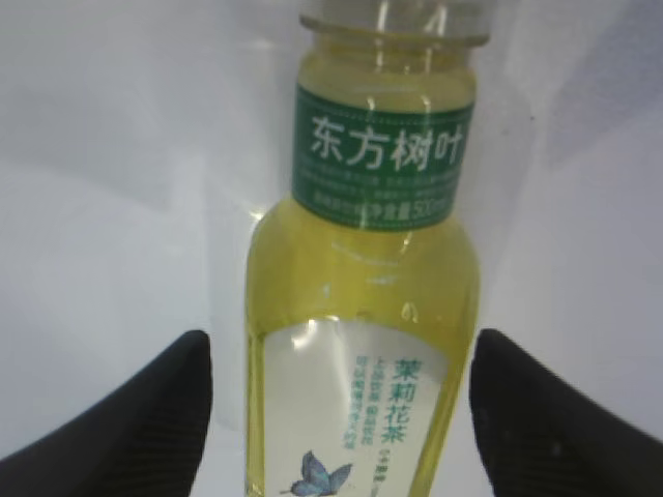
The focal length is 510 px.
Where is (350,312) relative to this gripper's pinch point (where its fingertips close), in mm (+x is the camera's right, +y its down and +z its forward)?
(2, -14, -8)

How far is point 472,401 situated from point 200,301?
10.6 centimetres

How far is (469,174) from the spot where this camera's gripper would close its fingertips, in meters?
0.07

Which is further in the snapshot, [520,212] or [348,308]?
[520,212]

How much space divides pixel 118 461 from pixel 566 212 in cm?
14.2

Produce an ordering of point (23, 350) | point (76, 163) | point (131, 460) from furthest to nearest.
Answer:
1. point (23, 350)
2. point (76, 163)
3. point (131, 460)

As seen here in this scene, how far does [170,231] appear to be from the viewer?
172mm

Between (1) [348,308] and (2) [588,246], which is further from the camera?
(2) [588,246]

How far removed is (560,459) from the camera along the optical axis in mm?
79

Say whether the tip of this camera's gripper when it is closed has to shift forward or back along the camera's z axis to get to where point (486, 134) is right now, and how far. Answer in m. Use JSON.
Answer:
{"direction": "forward", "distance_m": 0.029}

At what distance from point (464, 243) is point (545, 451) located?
91mm

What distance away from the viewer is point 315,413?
126 millimetres

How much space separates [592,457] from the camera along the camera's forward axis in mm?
71

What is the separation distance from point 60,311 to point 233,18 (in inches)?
4.99

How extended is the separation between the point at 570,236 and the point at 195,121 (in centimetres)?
12.3

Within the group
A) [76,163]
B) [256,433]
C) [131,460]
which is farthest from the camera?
[76,163]

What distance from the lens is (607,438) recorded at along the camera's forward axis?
0.249 feet

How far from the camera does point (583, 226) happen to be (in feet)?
0.54

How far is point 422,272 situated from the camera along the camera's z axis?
115mm

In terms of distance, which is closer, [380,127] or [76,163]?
[380,127]

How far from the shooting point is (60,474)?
0.213 ft

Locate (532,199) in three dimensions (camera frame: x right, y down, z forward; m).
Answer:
(0.063, -0.010, 0.160)

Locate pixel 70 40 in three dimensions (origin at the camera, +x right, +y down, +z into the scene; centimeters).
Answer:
(-7.2, -5.3, 14.2)

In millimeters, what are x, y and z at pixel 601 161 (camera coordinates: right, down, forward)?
(80, -21, 153)

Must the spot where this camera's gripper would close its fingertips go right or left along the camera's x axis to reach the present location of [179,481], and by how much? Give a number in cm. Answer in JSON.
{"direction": "left", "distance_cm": 3.2}

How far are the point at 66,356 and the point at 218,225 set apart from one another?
0.297 ft

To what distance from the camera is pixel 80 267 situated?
0.594 ft
